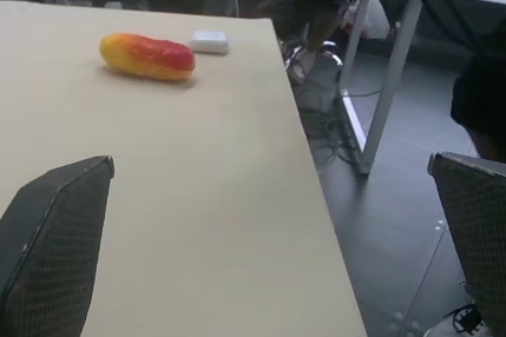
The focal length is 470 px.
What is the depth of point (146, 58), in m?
0.53
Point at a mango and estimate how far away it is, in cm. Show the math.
Position in the image: (133, 54)
Endpoints: (99, 48), (194, 66)
Size in pixels = √((194 - 99)² + (66 - 48)²) = 97 px
Actual size ≈ 11.3 cm
Distance = focal length × actual size / size in pixels = 470 × 11.3 / 97 = 54.8 cm
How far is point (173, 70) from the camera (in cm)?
52.4
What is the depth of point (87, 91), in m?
0.50
